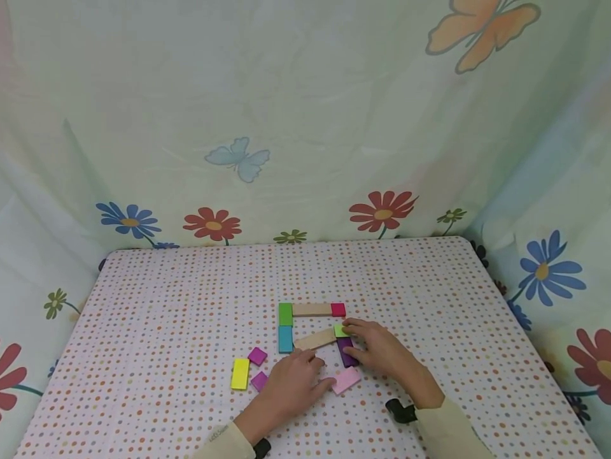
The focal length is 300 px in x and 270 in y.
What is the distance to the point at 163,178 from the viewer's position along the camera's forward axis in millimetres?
613

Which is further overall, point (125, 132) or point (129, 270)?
point (129, 270)

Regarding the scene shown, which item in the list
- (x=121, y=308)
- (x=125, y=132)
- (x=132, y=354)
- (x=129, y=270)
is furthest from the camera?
(x=129, y=270)

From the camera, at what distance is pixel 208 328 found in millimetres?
680

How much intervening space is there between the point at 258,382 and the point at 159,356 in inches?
9.08

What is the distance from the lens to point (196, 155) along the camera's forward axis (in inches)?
22.34

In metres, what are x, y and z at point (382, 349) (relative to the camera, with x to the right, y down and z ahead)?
(0.133, 0.233, 0.550)

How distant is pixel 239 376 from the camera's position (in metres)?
0.60

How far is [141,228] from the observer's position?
2.477 ft

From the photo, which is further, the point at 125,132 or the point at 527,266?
the point at 527,266

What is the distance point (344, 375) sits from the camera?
24.03 inches

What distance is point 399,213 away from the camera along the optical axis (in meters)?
0.77

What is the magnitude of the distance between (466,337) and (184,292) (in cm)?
65.1

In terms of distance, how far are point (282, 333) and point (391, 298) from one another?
27.4 cm

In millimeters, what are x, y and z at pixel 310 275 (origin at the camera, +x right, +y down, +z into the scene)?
(11, 133, 785)

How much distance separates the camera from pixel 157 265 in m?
0.80

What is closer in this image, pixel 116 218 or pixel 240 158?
pixel 240 158

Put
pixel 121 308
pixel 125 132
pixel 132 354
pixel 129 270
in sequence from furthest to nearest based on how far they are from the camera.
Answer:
1. pixel 129 270
2. pixel 121 308
3. pixel 132 354
4. pixel 125 132

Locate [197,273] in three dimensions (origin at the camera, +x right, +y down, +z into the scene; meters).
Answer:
(-0.292, 0.133, 0.789)

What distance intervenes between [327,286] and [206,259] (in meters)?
0.34

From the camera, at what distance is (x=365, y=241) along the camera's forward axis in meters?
0.87

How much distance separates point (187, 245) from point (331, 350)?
1.626 feet

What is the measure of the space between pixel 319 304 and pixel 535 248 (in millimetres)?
477
